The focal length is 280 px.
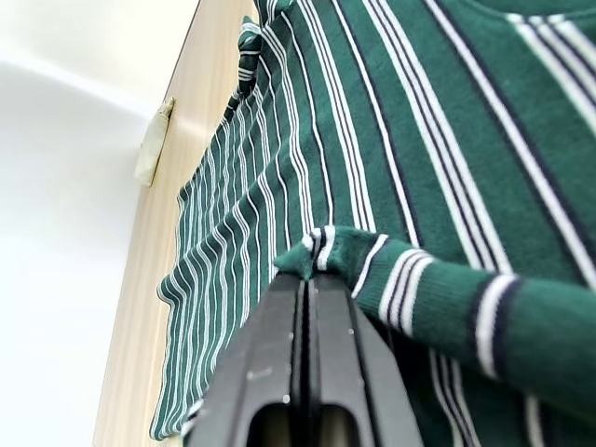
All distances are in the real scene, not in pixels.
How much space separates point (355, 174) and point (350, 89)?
49 mm

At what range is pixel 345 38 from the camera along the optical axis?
0.508 ft

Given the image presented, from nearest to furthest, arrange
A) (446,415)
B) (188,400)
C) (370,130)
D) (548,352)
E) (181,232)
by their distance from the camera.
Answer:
(548,352), (446,415), (370,130), (188,400), (181,232)

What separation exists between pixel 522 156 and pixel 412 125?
43 mm

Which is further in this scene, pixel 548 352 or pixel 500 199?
pixel 500 199

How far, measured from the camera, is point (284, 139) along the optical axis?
0.194 meters

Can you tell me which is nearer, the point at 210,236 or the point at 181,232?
the point at 210,236

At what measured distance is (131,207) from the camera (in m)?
0.790

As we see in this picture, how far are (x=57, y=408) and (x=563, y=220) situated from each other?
0.782 metres

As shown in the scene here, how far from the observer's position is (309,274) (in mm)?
81

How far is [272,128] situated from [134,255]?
1.857 ft

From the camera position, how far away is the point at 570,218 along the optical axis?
6.9cm

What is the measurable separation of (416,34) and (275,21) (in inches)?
6.10

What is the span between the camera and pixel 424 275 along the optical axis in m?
0.064

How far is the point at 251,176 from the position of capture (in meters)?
0.231

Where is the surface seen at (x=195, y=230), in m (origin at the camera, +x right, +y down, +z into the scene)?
(-0.122, -0.014, 0.322)

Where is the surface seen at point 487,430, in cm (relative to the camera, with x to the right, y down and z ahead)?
(3.9, 3.9, 5.9)

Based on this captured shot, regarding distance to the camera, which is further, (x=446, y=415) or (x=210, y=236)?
(x=210, y=236)

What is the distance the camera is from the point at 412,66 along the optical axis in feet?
0.385

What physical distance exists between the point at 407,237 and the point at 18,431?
0.751 m

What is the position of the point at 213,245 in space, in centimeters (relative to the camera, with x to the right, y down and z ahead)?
(-8.1, 0.2, 25.7)

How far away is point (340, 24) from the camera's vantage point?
16.2 centimetres

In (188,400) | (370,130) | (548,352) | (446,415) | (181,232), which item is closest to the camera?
(548,352)
